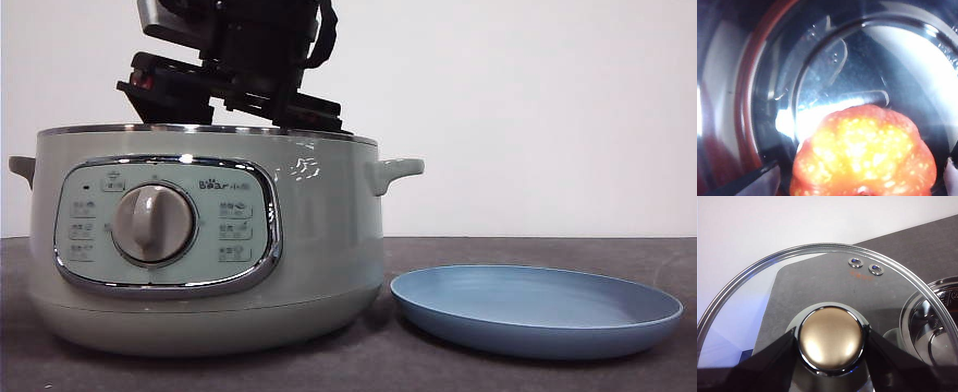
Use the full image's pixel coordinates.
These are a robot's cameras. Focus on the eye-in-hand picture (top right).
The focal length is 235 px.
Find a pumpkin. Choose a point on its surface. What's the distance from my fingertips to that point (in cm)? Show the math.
Where the fingertips would meet: pixel (862, 167), depth ~ 13.4 cm
Pumpkin: pixel (864, 176), depth ~ 10.0 cm
Forward = object depth - fingertip depth = 10.0 - 13.4 = -3.4 cm
Right of the fingertips ~ 0.1 cm
Down from the fingertips ~ -0.2 cm
Total distance = sqrt(forward**2 + right**2 + down**2) = sqrt((-3.4)**2 + 0.1**2 + (-0.2)**2) = 3.4 cm
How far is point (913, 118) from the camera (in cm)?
14.7
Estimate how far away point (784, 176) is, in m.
0.11
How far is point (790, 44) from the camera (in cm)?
14.1
